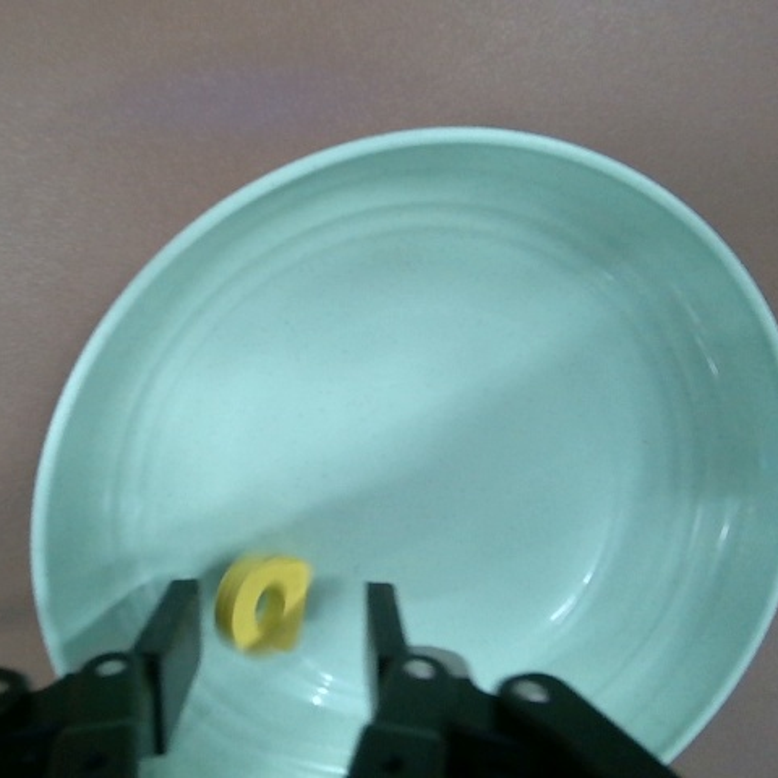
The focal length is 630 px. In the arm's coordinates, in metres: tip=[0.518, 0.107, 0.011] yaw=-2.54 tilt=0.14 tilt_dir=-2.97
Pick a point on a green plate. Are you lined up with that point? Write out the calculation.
Green plate: pixel (453, 389)
Going straight down, the gripper lands at: (284, 610)
Gap right in the image ≈ 0.047 m
Gap up in the image ≈ 0.058 m
Image right, in the arm's axes = (cos(yaw), sin(yaw)) = (cos(-2.54), sin(-2.54)) = (-0.824, -0.566)
Image up, in the arm's axes = (-sin(yaw), cos(yaw)) = (0.566, -0.824)
Move = gap right · image right + gap up · image up = 0.047 · (-0.824, -0.566) + 0.058 · (0.566, -0.824) = (-0.006, -0.074) m
Goal = tip + move = (0.518, 0.107) + (-0.006, -0.074) = (0.512, 0.033) m
Length of the move = √((-0.006)² + (-0.074)²) = 0.074 m
Lined up (within 0.02 m)? 0.074 ≥ 0.02, so no
